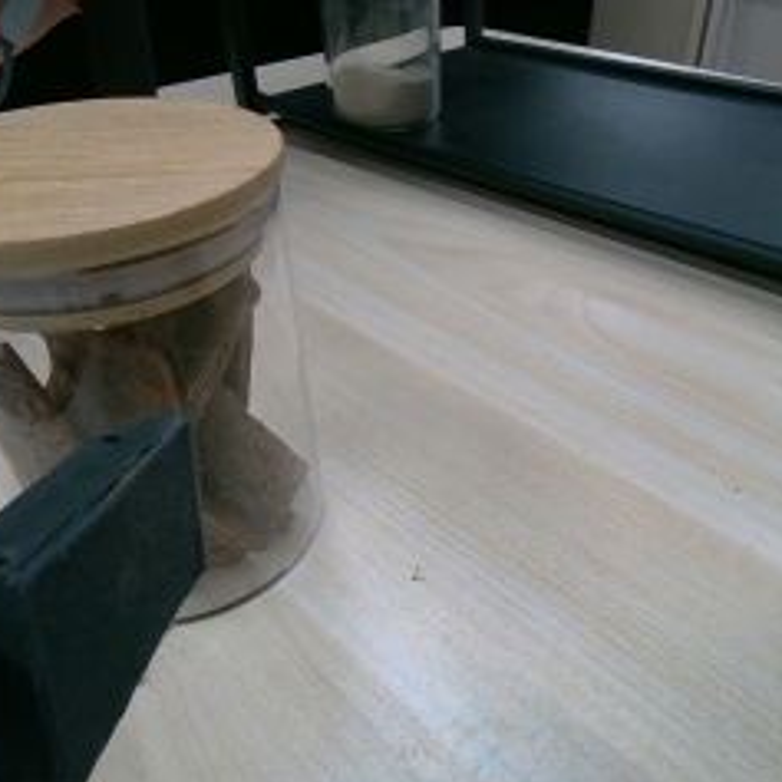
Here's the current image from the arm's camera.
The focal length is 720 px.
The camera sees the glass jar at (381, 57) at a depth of 13.5 in.
